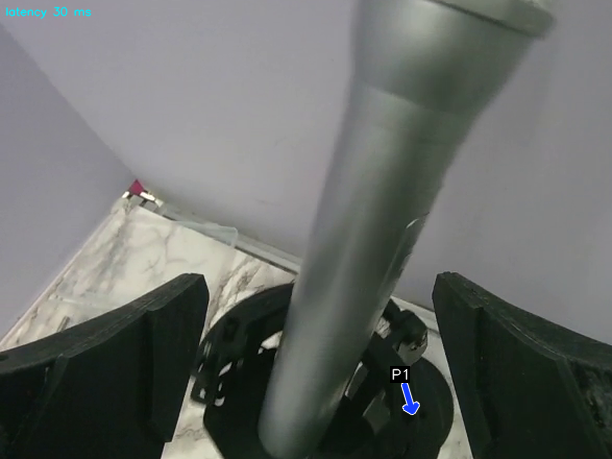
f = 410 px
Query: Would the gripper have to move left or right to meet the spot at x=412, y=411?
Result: right
